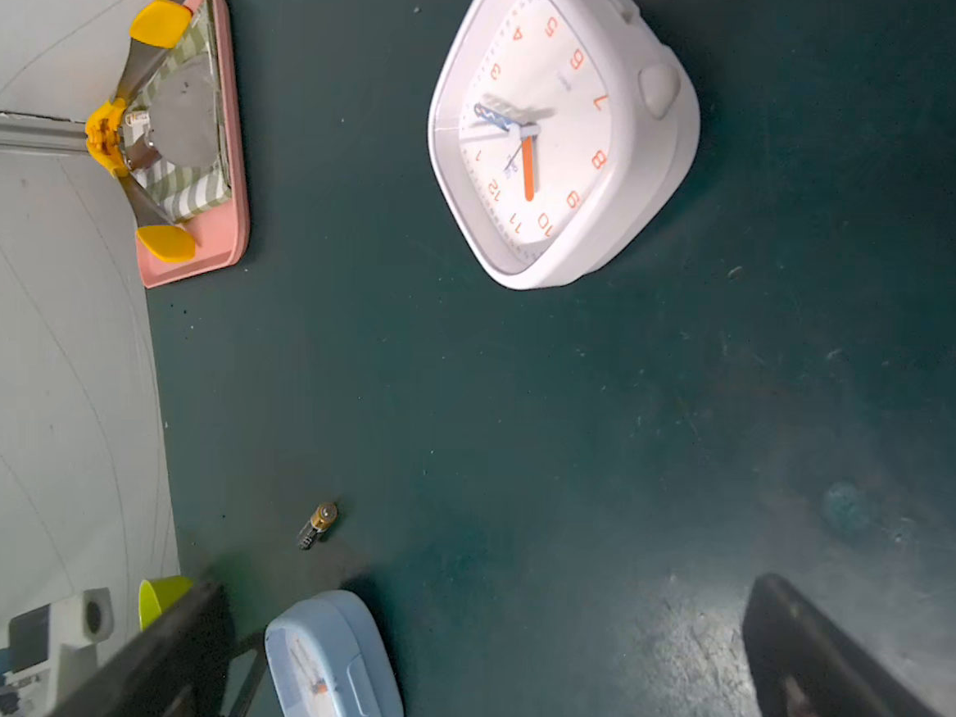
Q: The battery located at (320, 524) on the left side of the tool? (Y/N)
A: Y
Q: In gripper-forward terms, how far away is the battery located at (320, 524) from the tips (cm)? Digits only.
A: 21.4
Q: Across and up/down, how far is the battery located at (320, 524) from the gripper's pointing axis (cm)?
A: left: 10.8, then down: 21.1
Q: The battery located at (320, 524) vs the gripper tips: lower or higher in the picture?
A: higher
